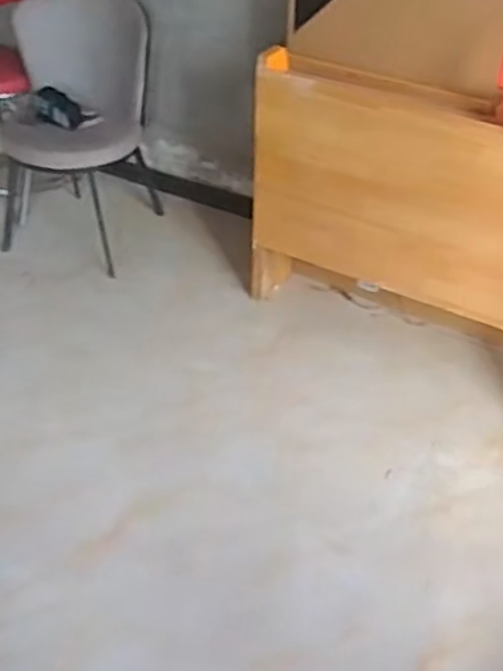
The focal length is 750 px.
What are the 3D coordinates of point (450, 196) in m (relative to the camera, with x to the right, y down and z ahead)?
(0.530, -0.370, 1.919)

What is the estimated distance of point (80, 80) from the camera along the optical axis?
2366mm

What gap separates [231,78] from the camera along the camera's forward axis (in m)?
2.48

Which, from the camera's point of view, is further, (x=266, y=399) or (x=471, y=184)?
(x=266, y=399)

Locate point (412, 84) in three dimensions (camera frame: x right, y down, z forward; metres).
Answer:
(0.413, -0.650, 1.852)

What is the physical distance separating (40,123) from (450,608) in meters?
1.85

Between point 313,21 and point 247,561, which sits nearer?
point 247,561

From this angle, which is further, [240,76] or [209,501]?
[240,76]

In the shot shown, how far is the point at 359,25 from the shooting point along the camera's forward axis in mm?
1922

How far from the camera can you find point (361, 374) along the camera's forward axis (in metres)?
2.23

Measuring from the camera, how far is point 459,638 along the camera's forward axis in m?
1.59

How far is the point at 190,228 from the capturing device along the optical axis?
271.7 cm

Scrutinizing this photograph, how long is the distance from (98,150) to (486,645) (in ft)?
5.90

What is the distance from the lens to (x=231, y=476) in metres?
1.92

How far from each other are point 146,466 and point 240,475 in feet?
0.76

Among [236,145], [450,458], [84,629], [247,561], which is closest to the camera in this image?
[84,629]

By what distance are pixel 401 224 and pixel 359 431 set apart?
1.927ft

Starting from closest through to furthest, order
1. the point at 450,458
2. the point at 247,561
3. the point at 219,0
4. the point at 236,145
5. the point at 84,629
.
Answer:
1. the point at 84,629
2. the point at 247,561
3. the point at 450,458
4. the point at 219,0
5. the point at 236,145

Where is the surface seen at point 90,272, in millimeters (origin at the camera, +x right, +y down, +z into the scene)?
(-505, -207, 2465)

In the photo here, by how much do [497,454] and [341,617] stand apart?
2.029 ft

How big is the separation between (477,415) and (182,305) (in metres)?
0.95

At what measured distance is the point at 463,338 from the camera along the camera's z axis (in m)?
2.33

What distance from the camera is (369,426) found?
2.08 m
